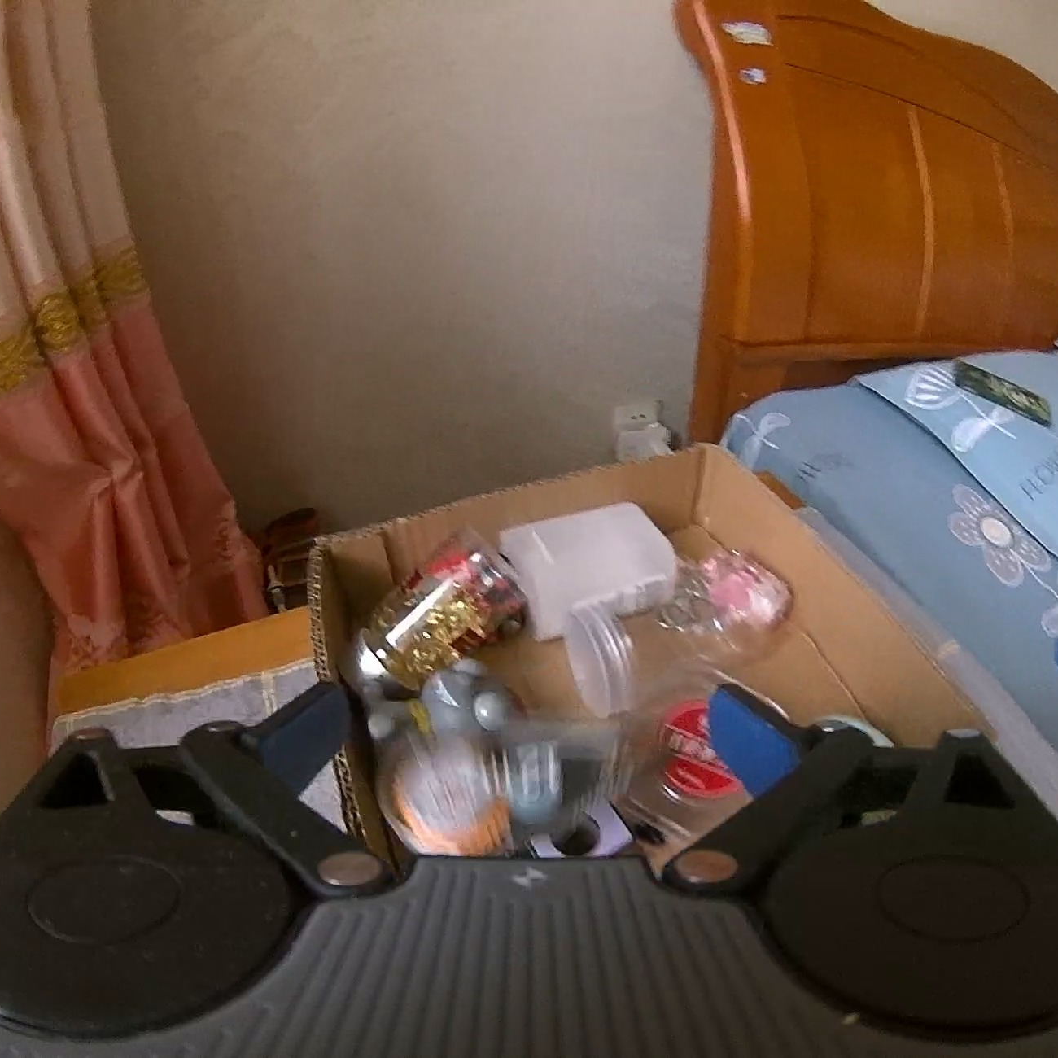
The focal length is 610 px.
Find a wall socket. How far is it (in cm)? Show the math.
Location: (640, 419)
Opposite edges: (614, 434), (667, 428)
Apparent size = √((667 − 614)² + (434 − 428)²) = 53 px
True size ≈ 9.1 cm
Depth = focal length × true size ÷ apparent size = 610 × 9.1 ÷ 53 = 104.7 cm
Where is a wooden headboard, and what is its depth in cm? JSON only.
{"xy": [902, 204], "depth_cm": 65.9}
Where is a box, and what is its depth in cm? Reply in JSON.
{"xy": [704, 480], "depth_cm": 38.3}
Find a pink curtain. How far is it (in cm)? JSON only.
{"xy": [47, 367], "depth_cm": 36.8}
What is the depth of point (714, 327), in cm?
75.6
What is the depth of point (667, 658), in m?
0.316
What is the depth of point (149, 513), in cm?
50.0
